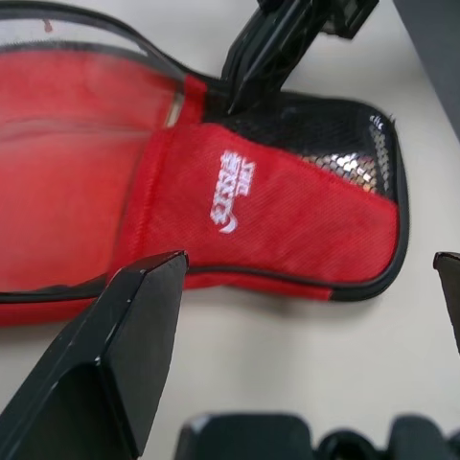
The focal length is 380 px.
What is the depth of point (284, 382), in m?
0.15
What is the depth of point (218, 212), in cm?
16.8
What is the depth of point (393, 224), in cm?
18.5
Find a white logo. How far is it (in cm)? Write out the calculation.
Location: (231, 191)
Edges: (215, 190), (246, 196)
Size in the image = sqrt((246 - 215)^2 + (196 - 190)^2) = 32 px
True size ≈ 1.4 cm
Distance from the camera = focal length * true size / size in the image = 380 * 1.4 / 32 = 16.6 cm
